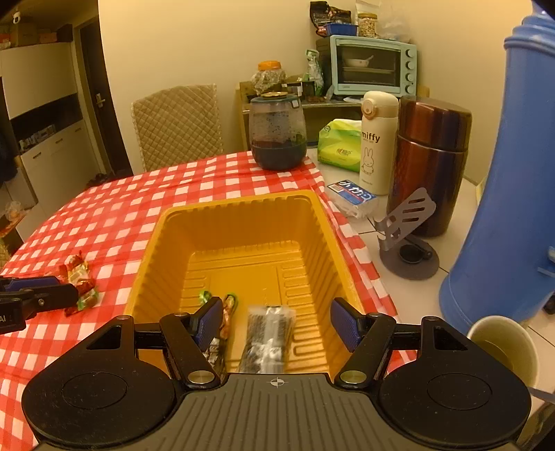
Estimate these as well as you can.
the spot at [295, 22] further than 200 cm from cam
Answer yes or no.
No.

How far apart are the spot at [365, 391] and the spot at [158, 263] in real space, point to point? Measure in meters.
Approximately 0.276 m.

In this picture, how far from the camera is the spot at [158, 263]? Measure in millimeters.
Approximately 278 mm.

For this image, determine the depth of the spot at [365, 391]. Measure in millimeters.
Approximately 53 mm.

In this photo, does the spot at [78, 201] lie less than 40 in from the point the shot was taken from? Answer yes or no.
Yes.

